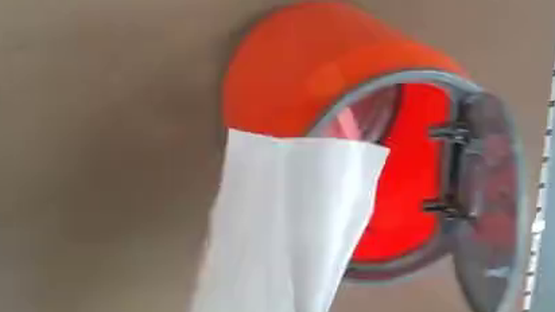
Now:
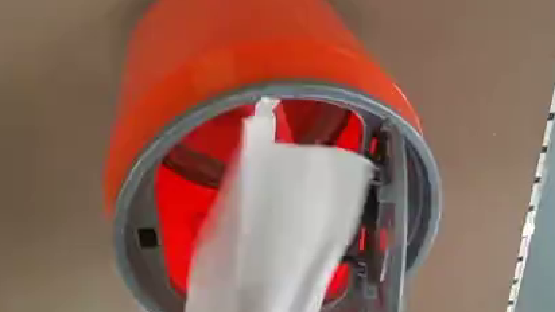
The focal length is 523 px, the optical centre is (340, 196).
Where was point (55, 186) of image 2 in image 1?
[159, 194]
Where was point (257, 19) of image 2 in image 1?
[358, 33]
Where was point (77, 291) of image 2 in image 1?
[172, 289]
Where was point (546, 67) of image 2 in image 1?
[545, 63]
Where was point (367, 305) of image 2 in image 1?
[458, 239]
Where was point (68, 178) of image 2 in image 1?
[170, 186]
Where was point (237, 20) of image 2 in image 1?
[344, 35]
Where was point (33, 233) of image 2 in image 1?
[138, 238]
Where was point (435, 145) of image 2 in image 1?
hidden
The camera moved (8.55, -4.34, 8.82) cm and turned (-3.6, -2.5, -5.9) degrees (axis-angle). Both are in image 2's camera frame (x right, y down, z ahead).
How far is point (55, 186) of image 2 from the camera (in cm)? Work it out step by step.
Match in image 1: (159, 194)
Lens distortion: small
With the camera's turn undone = (159, 194) rotated by (3.6, 2.5, 5.9) degrees = (186, 144)
Disparity in x = 186 − 55 = 131 px
Pixels from centre = 186 − 340 = -154 px
Depth = (focal length × move right − pixels from centre × move ahead) ÷ disparity = (523 × 8.55 − (-154) × 8.82) ÷ 131 = (4471.65 − (-1358.28)) ÷ 131 = 5829.93 ÷ 131 = 44.5 cm
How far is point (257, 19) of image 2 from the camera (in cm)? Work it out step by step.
Match in image 1: (358, 33)
Lens distortion: small
With the camera's turn undone = (358, 33) rotated by (3.6, 2.5, 5.9) degrees = (400, 0)
Disparity in x = 400 − 257 = 143 px
Pixels from centre = 400 − 340 = 60 px
Depth = (focal length × move right − pixels from centre × move ahead) ÷ disparity = (523 × 8.55 − 60 × 8.82) ÷ 143 = (4471.65 − 529.2) ÷ 143 = 3942.45 ÷ 143 = 27.6 cm
